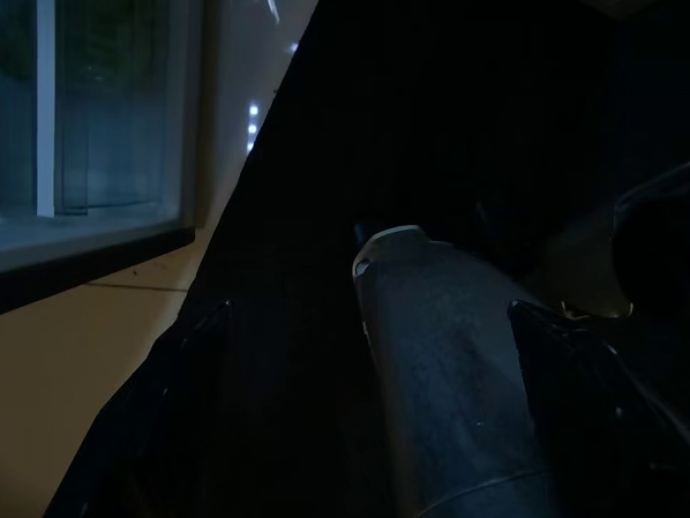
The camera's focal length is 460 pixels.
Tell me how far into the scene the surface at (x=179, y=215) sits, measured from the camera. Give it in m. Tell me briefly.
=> From where the picture was taken, the surface at (x=179, y=215) is about 0.517 m away.
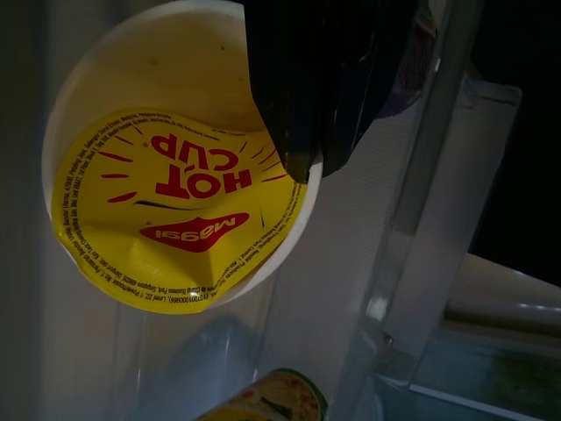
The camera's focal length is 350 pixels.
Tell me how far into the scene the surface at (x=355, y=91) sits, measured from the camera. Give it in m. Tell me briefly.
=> From where the picture was taken, the surface at (x=355, y=91) is about 0.066 m away.
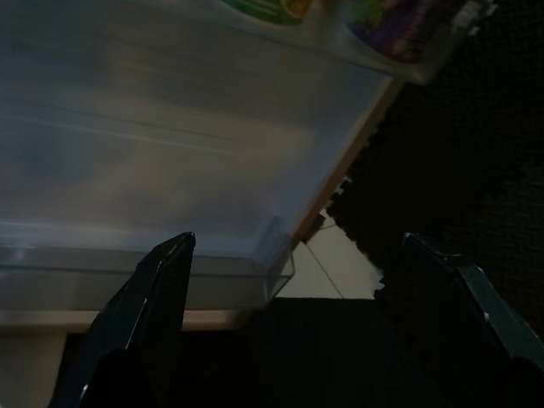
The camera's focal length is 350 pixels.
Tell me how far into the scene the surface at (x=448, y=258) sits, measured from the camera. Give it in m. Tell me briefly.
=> From where the picture was taken, the surface at (x=448, y=258) is about 0.086 m away.
